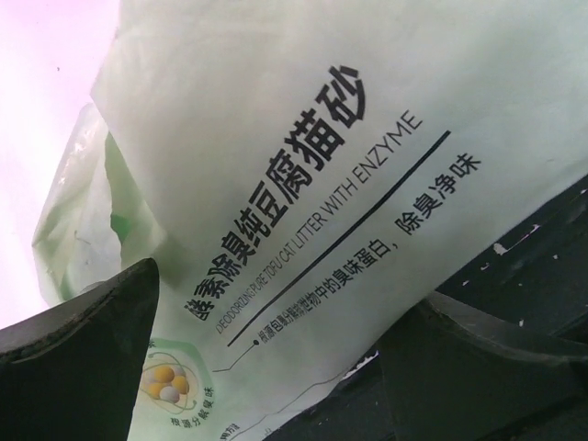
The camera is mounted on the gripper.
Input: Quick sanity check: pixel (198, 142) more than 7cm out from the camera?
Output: yep
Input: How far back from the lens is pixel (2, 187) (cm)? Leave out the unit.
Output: 44.8
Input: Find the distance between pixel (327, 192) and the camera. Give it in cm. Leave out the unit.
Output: 12.6
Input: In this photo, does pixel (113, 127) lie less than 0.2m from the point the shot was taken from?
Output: yep
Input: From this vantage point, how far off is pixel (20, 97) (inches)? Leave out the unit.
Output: 16.1
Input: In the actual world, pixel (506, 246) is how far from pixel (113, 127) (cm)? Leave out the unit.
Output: 15.1
